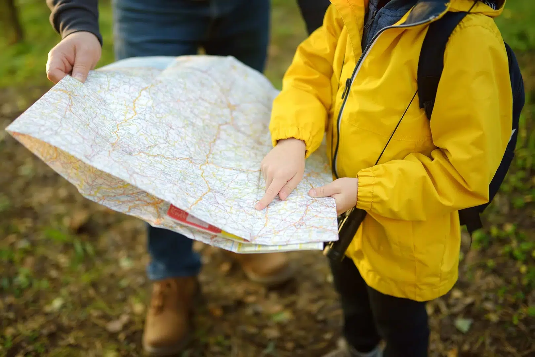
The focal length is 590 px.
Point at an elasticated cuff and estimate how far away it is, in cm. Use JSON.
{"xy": [365, 189], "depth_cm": 93.9}
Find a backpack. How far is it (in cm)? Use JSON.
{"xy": [430, 94], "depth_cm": 90.0}
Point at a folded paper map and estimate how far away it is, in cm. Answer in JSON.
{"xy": [177, 151], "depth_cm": 99.2}
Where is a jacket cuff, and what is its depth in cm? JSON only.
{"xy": [75, 19], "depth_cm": 109.4}
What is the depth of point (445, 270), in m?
1.019
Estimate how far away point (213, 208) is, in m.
0.924
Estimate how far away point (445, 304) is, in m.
1.505
